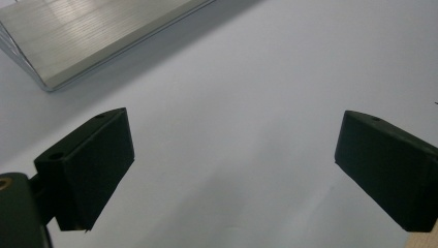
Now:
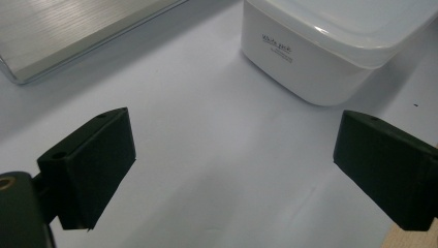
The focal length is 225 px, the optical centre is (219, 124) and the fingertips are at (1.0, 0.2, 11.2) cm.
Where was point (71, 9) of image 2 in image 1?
[94, 20]
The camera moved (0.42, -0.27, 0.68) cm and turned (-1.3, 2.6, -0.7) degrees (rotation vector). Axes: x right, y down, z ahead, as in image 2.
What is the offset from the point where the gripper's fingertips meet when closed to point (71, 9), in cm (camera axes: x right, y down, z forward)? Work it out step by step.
Same point in image 1: (94, 20)
Lens distortion: small
Corrected for the turn = (94, 20) rotated by (1.3, -2.6, 0.7) degrees = (80, 9)
Parallax in x = 80 - 71 = 9 px, too small to triangulate
Estimated depth ~ 21.5 cm
Right of the camera = (x - centre x) * depth / focal length = (71 - 219) * 21.5 / 225 = -14.1 cm
Down from the camera = (y - centre y) * depth / focal length = (9 - 124) * 21.5 / 225 = -11.0 cm
Offset = (right, down, depth) - fingertips = (-14.1, -11.0, 21.5) - (1.0, 0.2, 11.2) = (-15.1, -11.2, 10.3) cm
Would closing now pinch that exact spot? no
